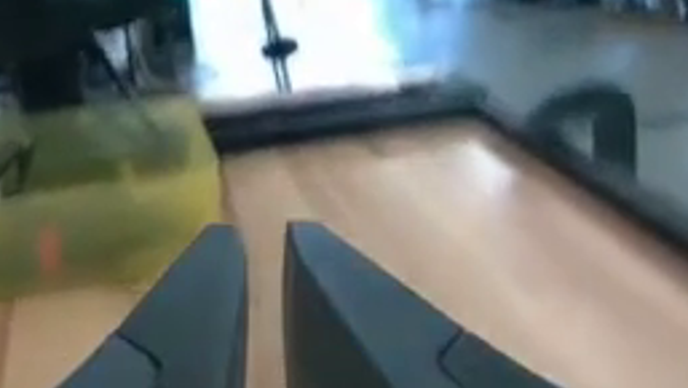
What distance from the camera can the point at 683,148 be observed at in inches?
116.85

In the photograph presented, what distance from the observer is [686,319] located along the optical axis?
1.591 ft

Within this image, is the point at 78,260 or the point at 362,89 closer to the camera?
the point at 78,260

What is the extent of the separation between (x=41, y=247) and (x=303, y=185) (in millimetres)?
222

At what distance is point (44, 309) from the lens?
0.51 metres

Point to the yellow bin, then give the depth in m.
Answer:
(28, 202), 0.503 m

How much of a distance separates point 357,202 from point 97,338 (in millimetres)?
229

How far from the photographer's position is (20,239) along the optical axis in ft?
1.67

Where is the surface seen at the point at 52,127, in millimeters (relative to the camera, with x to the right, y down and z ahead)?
(-235, -53, 672)

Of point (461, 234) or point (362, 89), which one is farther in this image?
point (362, 89)

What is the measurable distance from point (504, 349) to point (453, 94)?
374mm

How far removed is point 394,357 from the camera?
0.07 m

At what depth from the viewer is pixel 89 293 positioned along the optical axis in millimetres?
526

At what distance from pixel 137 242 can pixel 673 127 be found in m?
2.90

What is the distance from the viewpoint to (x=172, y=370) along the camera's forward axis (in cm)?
6.7

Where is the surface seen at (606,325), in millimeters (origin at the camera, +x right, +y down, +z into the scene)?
(130, 65, 484)

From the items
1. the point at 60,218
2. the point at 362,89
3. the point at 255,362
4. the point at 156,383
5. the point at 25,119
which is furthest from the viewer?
the point at 362,89

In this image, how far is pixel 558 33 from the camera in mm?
4325
